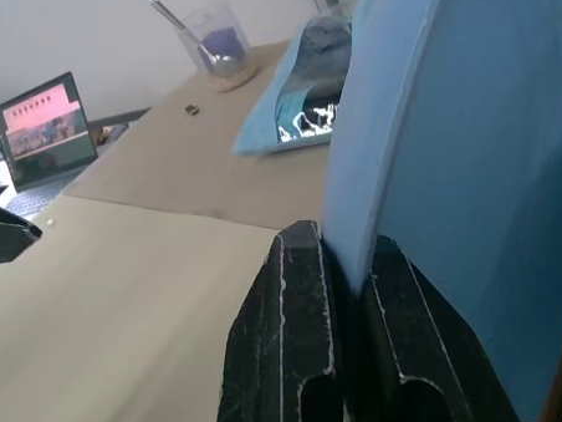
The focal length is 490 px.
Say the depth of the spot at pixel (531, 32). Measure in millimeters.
About 144mm.
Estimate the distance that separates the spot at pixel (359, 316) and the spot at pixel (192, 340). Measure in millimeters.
roughly 314mm
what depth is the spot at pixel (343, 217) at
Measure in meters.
0.074m or so.
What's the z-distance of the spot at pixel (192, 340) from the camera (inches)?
The camera is 14.4in from the spot at pixel (192, 340).
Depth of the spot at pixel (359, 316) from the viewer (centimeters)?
Looks like 7.0cm.
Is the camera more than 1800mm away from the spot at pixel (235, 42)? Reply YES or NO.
NO
